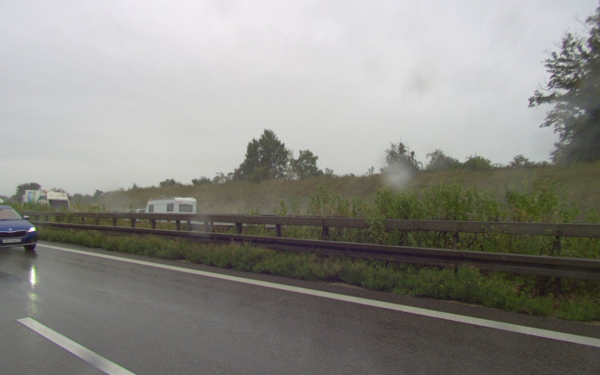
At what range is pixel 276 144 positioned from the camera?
235 ft

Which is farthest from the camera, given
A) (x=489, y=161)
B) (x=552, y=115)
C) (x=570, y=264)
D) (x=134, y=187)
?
(x=134, y=187)

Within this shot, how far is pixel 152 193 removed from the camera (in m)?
67.9

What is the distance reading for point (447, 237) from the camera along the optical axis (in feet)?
23.1

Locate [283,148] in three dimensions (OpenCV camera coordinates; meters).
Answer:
(-3.01, -6.80, 71.79)

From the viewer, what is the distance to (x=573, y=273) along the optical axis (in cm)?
557

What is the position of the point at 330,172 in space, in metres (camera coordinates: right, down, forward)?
(3.62, -1.79, 49.08)

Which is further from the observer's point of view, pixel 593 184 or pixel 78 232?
pixel 593 184

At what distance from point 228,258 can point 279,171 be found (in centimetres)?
6232

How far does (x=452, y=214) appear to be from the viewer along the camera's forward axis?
22.9 ft

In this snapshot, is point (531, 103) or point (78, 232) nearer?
point (78, 232)

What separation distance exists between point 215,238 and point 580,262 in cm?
745

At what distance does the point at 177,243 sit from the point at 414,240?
6.84 m

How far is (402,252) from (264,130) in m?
68.4

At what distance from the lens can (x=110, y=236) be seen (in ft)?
44.0

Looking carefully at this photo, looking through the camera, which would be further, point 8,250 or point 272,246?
point 8,250

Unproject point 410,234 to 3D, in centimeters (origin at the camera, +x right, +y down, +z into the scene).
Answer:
(197, 83, 726)

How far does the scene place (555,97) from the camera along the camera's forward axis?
42.2 metres

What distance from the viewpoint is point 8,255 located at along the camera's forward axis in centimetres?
1172

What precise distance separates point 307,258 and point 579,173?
1218 inches

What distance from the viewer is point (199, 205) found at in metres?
31.8

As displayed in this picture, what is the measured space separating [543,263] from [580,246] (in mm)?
881

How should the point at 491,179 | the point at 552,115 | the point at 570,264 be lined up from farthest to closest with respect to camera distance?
the point at 552,115 > the point at 491,179 > the point at 570,264
